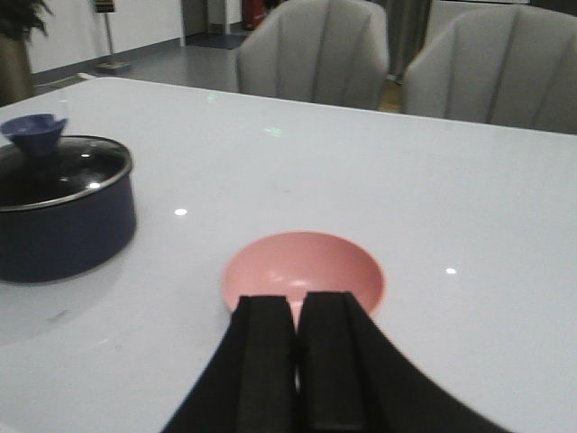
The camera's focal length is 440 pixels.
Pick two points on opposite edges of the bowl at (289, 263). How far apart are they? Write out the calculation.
True size ≈ 13.4 cm
Edge pixels: (222, 283), (380, 268)
Apparent size = sqrt((380 - 222)^2 + (283 - 268)^2) = 159 px
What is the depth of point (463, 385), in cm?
34.6
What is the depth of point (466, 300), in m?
0.428
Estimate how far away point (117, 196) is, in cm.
44.7
